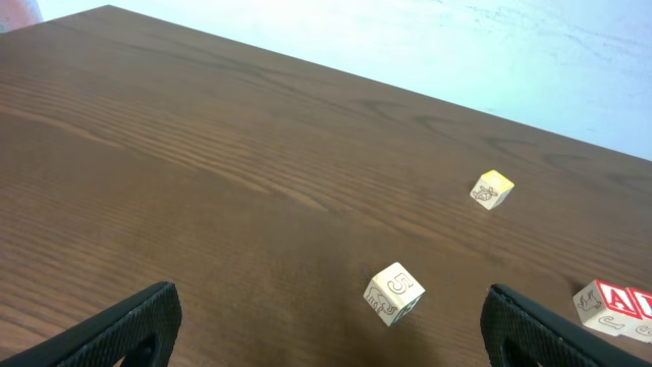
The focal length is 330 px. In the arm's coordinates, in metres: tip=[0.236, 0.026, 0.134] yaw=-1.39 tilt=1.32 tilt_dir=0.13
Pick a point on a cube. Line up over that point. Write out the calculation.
Cube: at (392, 295)
Where the gripper would land: below the picture
Gap right in the picture ≈ 0.071 m
Gap up in the picture ≈ 0.077 m
Picture right, in the arm's axes = (cos(yaw), sin(yaw)) = (cos(-1.39), sin(-1.39)) = (0.180, -0.984)
Picture up, in the arm's axes = (-sin(yaw), cos(yaw)) = (0.984, 0.180)
Move = gap right × picture right + gap up × picture up = 0.071 × (0.180, -0.984) + 0.077 × (0.984, 0.180) = (0.089, -0.056) m
New position = tip + move = (0.236, 0.026) + (0.089, -0.056) = (0.325, -0.030) m
Length of the move = √(0.089² + (-0.056)²) = 0.105 m
Lined up before moving (within 0.02 m)? 0.105 ≥ 0.02, so no
